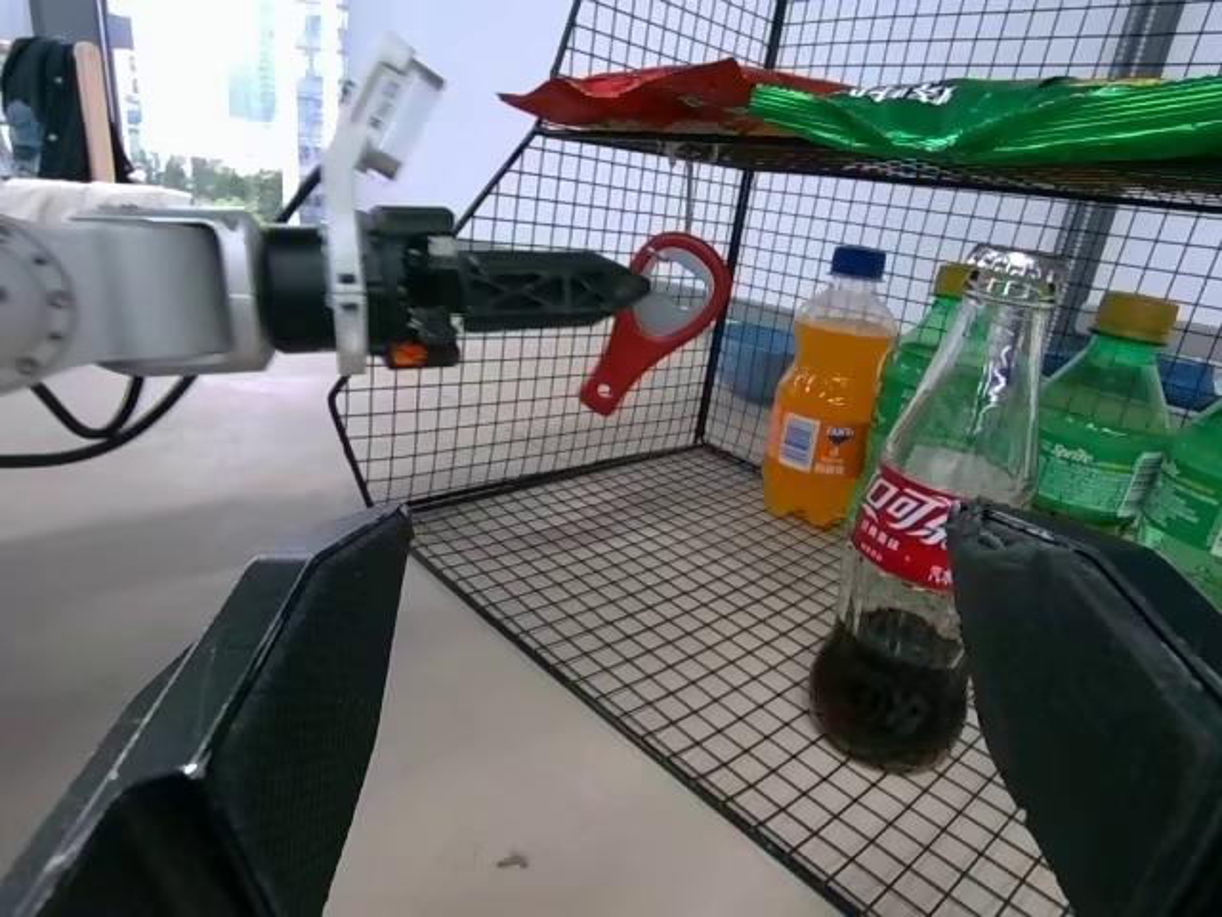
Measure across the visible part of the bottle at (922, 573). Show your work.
Physical size: about 18.0 cm
Edges: (866, 764), (1017, 250)
Size in the image = sqrt((1017 - 866)^2 + (764 - 250)^2) = 536 px
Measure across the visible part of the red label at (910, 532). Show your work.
Physical size: about 3.1 cm
Edges: (893, 573), (931, 487)
Size in the image = sqrt((931 - 893)^2 + (573 - 487)^2) = 94 px
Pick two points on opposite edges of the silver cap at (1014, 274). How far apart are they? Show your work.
Physical size: about 1.5 cm
Edges: (1011, 300), (1017, 249)
Size in the image = sqrt((1017 - 1011)^2 + (300 - 249)^2) = 51 px
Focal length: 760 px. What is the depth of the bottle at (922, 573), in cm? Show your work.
Depth = focal length * physical size / size in the image = 760 * 18.0 / 536 = 25.5 cm
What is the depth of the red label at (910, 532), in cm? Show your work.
Depth = focal length * physical size / size in the image = 760 * 3.1 / 94 = 25.1 cm
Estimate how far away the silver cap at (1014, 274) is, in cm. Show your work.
Depth = focal length * physical size / size in the image = 760 * 1.5 / 51 = 22.4 cm
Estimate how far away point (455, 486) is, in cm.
45.4
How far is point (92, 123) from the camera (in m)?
1.181
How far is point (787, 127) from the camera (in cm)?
25.9
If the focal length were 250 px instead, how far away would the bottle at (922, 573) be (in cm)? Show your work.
Depth = focal length * physical size / size in the image = 250 * 18.0 / 536 = 8.4 cm
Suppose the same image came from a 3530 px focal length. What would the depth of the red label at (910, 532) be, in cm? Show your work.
Depth = focal length * physical size / size in the image = 3530 * 3.1 / 94 = 116.4 cm
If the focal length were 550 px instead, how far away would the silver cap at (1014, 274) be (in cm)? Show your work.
Depth = focal length * physical size / size in the image = 550 * 1.5 / 51 = 16.2 cm
